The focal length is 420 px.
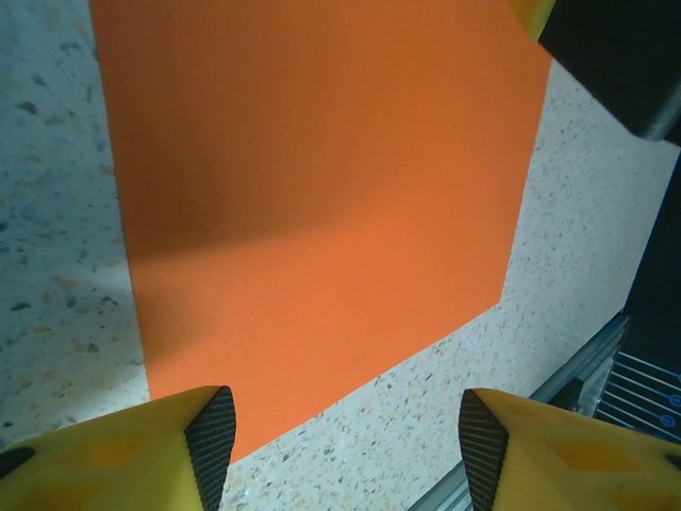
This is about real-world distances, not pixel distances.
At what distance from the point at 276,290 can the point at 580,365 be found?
47.9 centimetres

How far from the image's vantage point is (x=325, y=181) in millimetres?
122

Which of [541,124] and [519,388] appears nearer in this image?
[541,124]

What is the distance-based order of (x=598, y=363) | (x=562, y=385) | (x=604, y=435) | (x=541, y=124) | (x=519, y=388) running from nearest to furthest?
(x=604, y=435) < (x=541, y=124) < (x=519, y=388) < (x=562, y=385) < (x=598, y=363)

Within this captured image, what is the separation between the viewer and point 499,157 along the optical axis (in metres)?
0.190

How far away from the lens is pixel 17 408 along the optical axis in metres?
0.084

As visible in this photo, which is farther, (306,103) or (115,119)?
(306,103)

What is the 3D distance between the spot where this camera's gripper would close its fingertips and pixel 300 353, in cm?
4.7

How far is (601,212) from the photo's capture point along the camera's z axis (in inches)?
13.30

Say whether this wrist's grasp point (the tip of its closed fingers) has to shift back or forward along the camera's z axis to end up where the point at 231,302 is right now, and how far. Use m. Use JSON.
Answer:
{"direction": "forward", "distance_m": 0.019}

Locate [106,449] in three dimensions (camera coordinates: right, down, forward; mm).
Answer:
(-40, 33, 70)

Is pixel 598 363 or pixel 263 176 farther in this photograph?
pixel 598 363

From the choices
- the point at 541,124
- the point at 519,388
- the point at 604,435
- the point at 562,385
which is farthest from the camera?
the point at 562,385

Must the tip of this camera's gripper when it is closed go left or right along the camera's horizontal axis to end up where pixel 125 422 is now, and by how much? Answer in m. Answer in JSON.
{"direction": "left", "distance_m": 0.039}

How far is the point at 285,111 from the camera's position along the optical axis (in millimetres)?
105

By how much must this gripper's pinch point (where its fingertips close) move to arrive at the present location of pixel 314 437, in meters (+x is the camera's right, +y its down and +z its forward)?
(-0.011, 0.035, 0.065)

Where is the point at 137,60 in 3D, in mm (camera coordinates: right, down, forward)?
(-39, -38, 79)

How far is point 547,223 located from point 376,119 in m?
0.178

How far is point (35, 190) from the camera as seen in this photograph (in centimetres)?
7.4

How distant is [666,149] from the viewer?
43.6 cm

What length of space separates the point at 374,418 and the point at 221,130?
142mm

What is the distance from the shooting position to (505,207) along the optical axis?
21.1 centimetres

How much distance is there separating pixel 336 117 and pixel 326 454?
0.426 feet

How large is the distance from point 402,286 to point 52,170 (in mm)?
124

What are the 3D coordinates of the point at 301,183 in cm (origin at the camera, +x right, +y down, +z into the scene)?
(-1.1, -2.0, 11.6)

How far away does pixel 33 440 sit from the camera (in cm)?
6.6

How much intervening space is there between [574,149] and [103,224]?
0.854 feet
